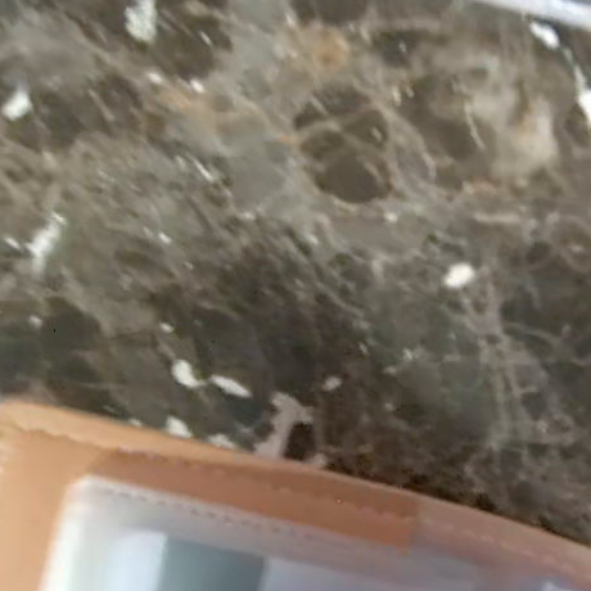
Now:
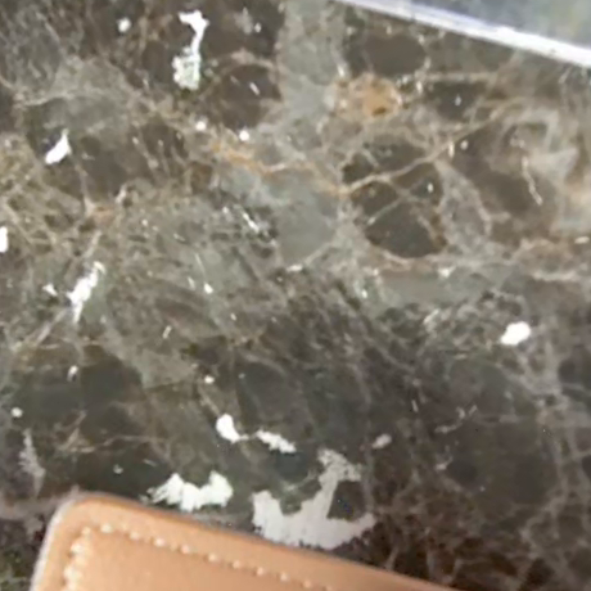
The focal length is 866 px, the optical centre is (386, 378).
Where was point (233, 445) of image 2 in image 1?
[190, 390]
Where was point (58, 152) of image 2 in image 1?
[17, 105]
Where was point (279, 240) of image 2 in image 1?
[232, 189]
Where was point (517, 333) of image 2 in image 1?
[460, 275]
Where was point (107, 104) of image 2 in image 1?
[64, 57]
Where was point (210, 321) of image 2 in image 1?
[166, 270]
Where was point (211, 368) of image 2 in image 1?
[168, 316]
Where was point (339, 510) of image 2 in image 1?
[292, 451]
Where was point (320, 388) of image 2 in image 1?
[273, 333]
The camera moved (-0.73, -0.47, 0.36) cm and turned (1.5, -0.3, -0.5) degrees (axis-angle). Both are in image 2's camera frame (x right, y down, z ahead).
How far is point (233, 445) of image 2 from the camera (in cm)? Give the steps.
In image 1: (190, 390)
Lens distortion: small
Without the rotation = (190, 390) rotated by (-1.5, 0.3, 0.5) degrees = (194, 411)
Parallax in x = 194 - 233 = -39 px
Pixels from centre = 194 - 386 = -192 px
Depth = (focal length * move right - pixels from centre * move ahead) / parallax = (866 * (-0.73) - (-192) * 0.36) / (-39) = (-632.18 - (-69.12)) / (-39) = -563.06 / (-39) = 14.4 cm
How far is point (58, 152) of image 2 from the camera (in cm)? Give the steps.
In image 1: (17, 105)
Lens distortion: small, but non-square pixels can throw off triangulation
Depth ~ 15.7 cm
